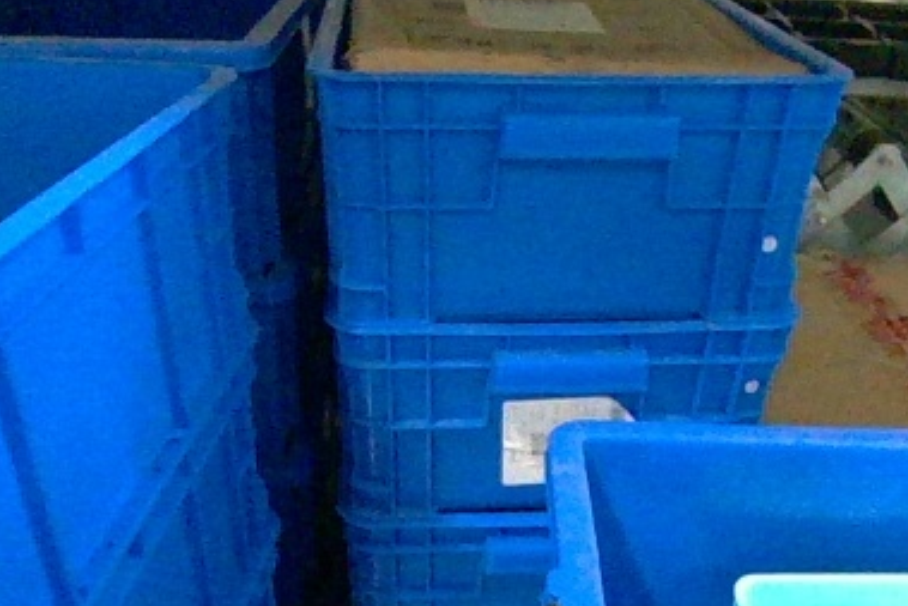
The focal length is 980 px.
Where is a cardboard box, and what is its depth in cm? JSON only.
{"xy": [427, 15], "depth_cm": 67.2}
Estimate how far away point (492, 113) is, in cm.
55.3
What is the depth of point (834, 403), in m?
0.815
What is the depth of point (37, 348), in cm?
35.5
